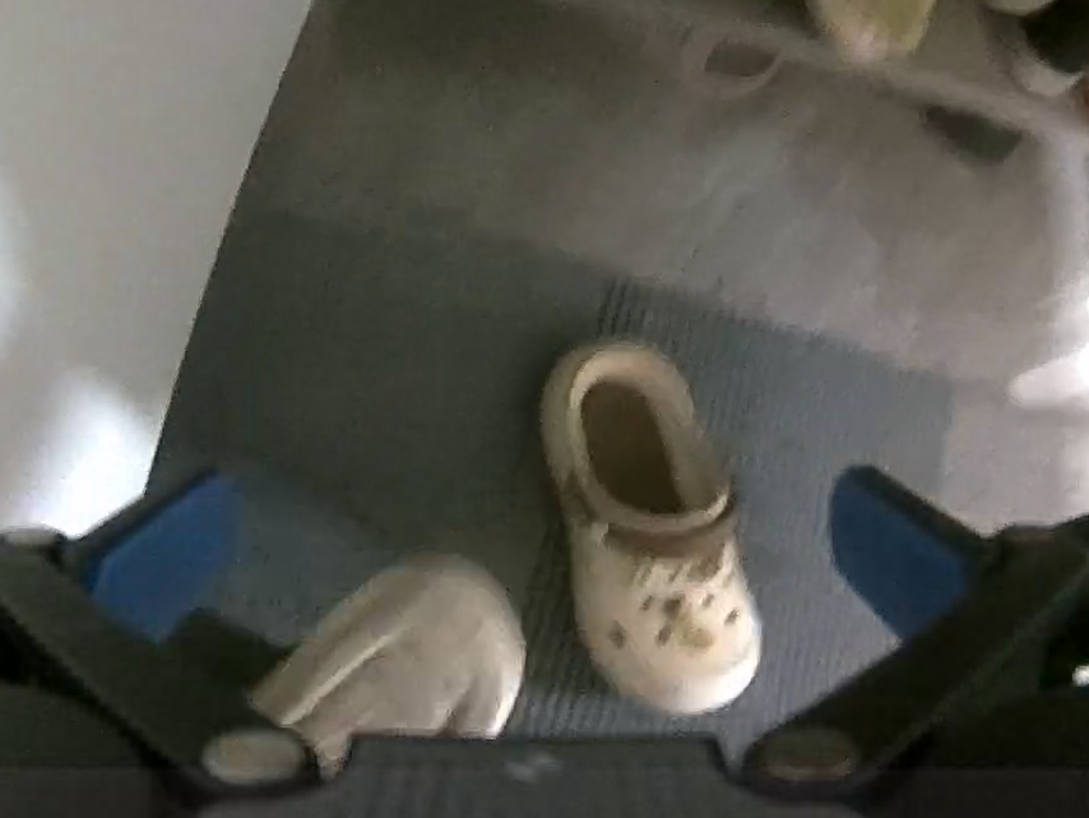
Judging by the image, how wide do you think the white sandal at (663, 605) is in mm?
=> 106 millimeters.
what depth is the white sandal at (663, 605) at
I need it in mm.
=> 564 millimeters.
